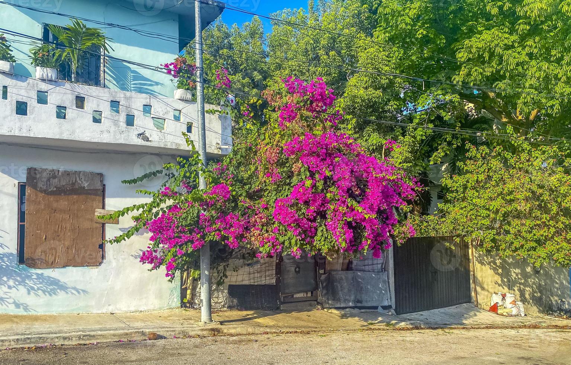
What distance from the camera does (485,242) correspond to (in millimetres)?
12055

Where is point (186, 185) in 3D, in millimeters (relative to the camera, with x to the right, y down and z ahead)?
(-2094, 59, 10000)

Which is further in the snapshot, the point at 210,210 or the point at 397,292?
the point at 397,292

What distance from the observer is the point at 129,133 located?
31.6 feet

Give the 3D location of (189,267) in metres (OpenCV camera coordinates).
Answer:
(-2.10, 1.88, 10.39)

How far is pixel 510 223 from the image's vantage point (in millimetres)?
11672

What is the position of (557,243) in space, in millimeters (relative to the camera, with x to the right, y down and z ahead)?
(6352, 1431, 11055)

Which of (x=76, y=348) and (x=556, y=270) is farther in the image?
(x=556, y=270)

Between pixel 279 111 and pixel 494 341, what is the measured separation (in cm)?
640

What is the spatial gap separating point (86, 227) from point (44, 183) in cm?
122

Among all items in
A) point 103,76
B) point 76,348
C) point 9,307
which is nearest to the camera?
point 76,348

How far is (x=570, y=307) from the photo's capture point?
46.9ft

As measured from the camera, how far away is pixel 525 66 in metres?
11.9

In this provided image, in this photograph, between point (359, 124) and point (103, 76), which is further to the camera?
point (359, 124)

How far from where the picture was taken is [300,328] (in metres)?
9.92

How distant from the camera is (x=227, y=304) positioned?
35.9 ft

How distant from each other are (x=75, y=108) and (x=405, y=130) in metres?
9.16

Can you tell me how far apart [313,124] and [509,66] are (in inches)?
244

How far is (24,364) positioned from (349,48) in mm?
13064

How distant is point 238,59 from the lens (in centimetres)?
1941

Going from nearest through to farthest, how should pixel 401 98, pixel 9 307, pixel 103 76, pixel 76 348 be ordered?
1. pixel 76 348
2. pixel 9 307
3. pixel 103 76
4. pixel 401 98

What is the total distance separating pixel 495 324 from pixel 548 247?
2603 millimetres

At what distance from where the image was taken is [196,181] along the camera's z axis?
31.4 feet
